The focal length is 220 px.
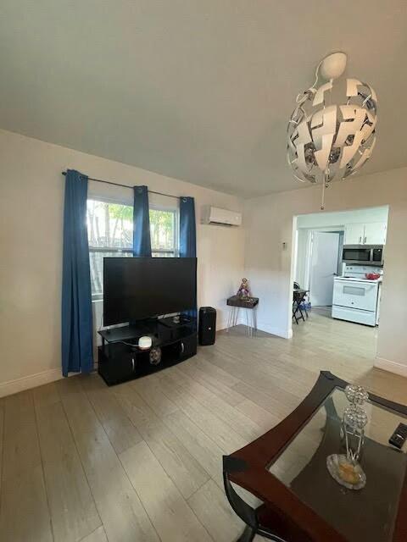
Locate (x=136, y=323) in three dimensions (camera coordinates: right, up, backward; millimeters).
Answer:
(-877, -678, -2820)

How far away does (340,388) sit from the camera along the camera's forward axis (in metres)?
1.62

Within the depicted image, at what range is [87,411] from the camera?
75.9 inches

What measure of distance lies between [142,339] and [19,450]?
46.7 inches

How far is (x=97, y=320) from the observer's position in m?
2.59

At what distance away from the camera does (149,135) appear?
1989 millimetres

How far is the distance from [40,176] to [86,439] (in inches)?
94.5

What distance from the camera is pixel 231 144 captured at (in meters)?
2.11

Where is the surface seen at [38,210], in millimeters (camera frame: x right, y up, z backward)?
(-1657, 609, -2180)

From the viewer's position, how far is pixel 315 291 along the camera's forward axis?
594 cm

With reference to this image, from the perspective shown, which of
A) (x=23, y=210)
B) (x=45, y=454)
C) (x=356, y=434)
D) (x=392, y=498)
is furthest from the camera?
(x=23, y=210)

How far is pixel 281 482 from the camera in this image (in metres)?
0.95

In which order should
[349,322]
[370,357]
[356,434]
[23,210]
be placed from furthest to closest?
1. [349,322]
2. [370,357]
3. [23,210]
4. [356,434]

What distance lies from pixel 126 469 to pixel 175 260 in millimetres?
2048

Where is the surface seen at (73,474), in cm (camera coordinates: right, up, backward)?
(-83, -129, -138)

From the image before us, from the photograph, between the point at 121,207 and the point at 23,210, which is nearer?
the point at 23,210

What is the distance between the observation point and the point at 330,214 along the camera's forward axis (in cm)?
442

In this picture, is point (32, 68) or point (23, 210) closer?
point (32, 68)

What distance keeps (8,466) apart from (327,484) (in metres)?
1.93

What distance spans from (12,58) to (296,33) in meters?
1.55

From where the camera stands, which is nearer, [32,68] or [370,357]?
[32,68]

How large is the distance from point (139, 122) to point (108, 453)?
254cm

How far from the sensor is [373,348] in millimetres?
3365
